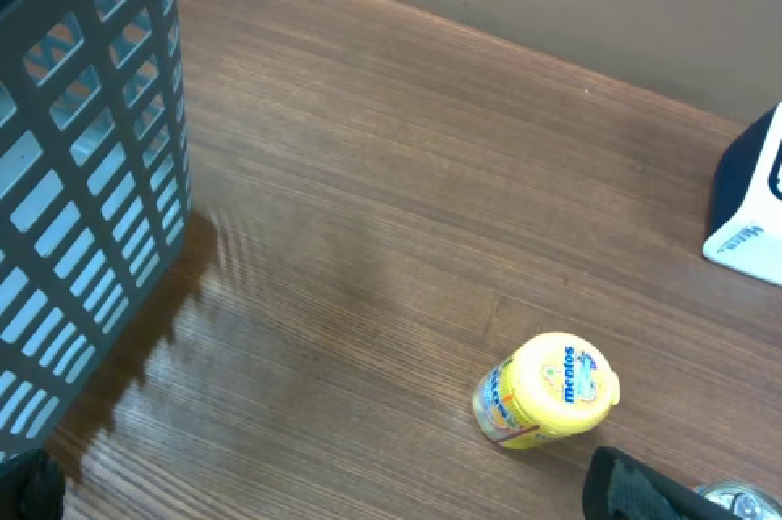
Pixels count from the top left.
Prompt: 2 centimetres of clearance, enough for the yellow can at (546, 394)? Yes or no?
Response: No.

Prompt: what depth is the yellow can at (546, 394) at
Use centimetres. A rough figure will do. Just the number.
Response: 28

